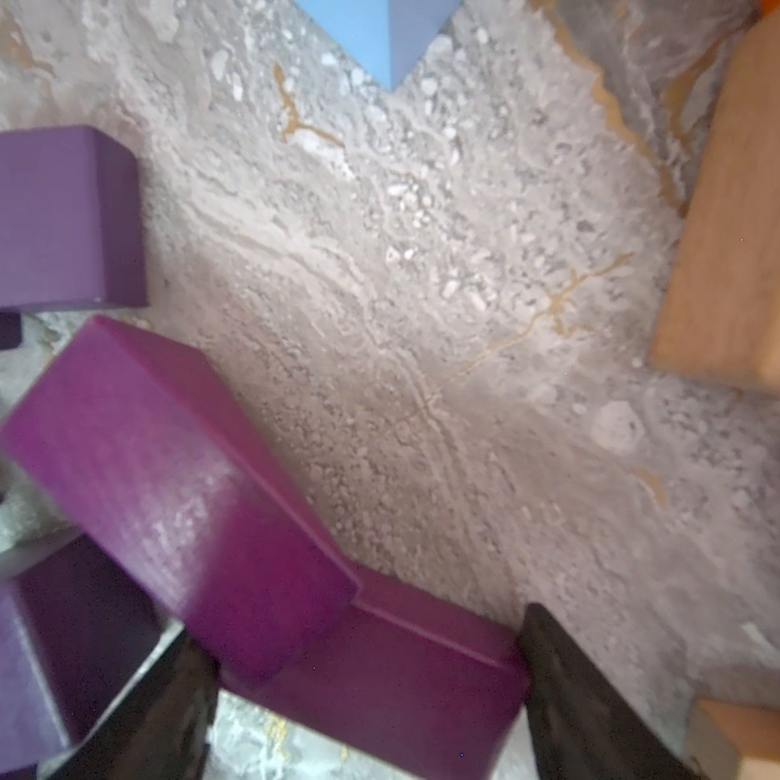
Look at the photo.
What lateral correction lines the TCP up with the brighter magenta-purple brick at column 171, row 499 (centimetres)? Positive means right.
-3.2
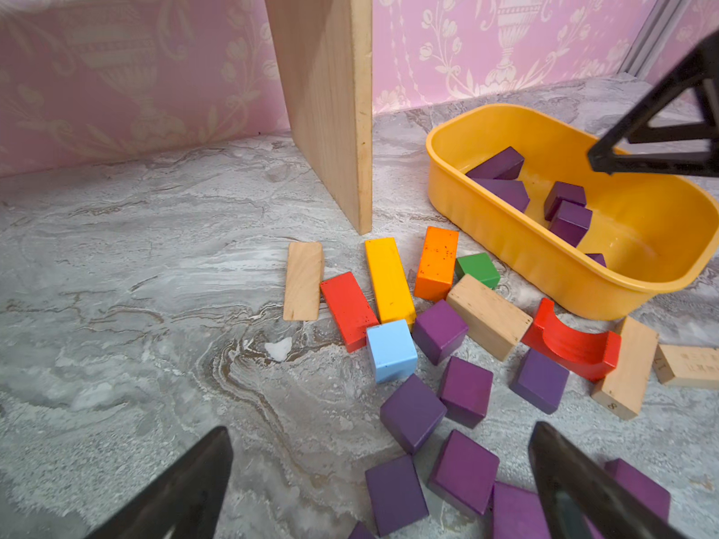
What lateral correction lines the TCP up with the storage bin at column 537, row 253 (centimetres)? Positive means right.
12.7
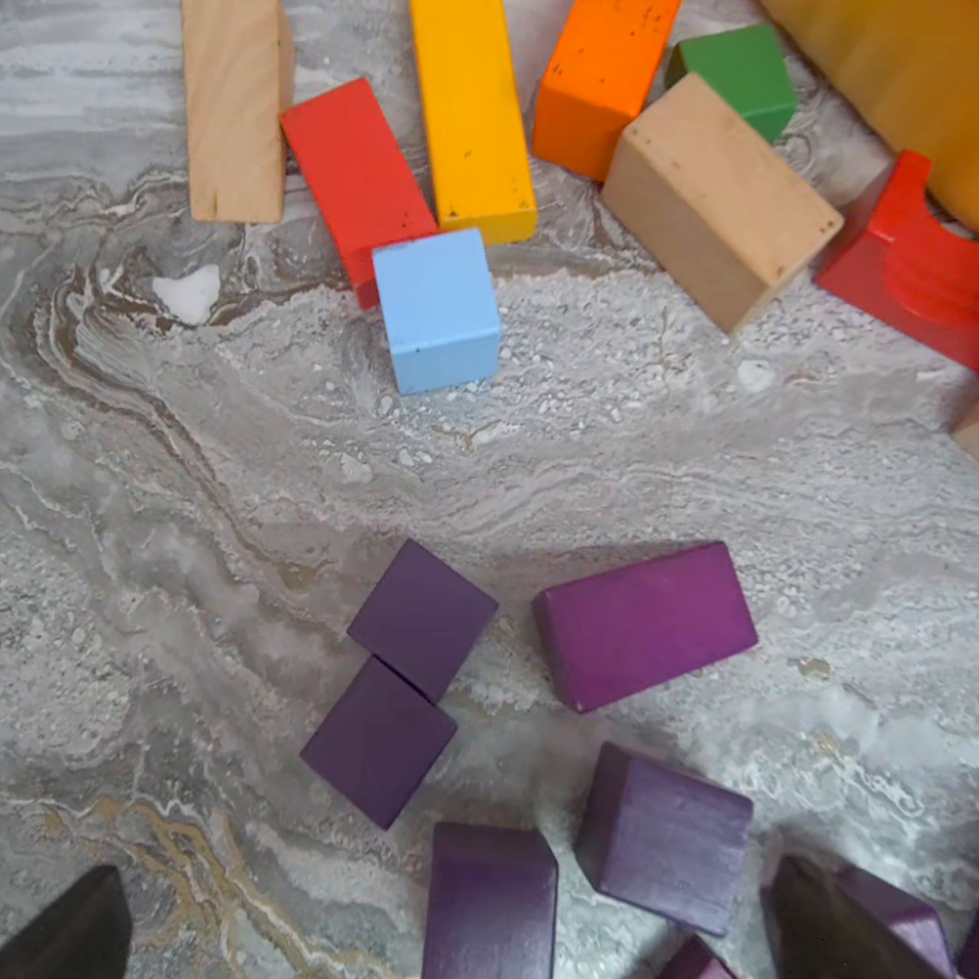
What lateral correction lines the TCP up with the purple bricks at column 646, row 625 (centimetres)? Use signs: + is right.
5.1
